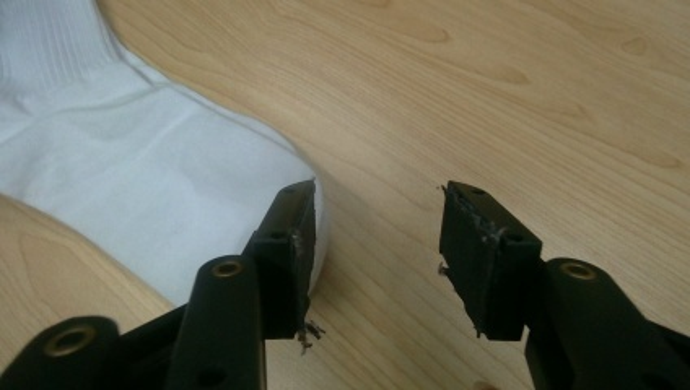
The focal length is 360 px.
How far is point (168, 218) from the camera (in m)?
0.168
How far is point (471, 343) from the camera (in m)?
0.151
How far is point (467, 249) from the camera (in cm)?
8.4
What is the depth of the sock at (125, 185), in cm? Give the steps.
Real size ~ 9.0 cm
Edge pixels: (88, 237), (192, 92)
Size in the image = sqrt((192 - 88)**2 + (237 - 92)**2) = 178 px
Depth = focal length * real size / size in the image = 360 * 9.0 / 178 = 18.2 cm
